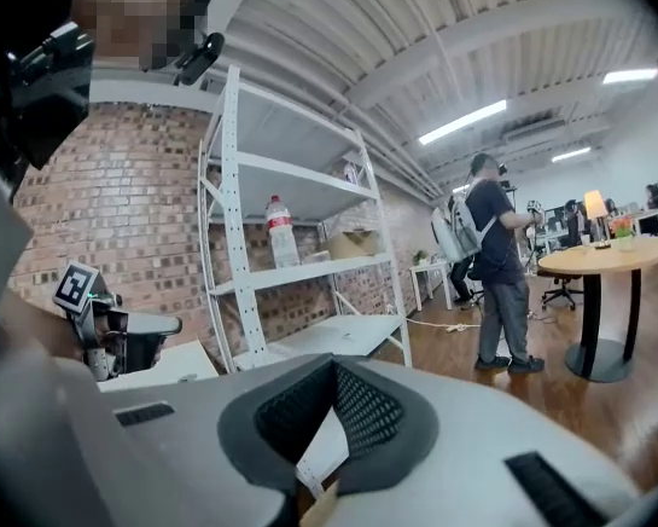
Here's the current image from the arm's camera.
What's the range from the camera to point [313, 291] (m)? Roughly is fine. 1.45
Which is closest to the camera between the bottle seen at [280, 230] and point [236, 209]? point [236, 209]
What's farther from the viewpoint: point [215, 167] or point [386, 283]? point [386, 283]
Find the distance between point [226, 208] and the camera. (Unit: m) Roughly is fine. 0.48
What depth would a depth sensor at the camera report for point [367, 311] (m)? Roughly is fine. 1.89
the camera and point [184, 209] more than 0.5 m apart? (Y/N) Y
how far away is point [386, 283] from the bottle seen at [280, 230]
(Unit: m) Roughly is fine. 1.87
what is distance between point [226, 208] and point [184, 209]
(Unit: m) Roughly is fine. 0.70
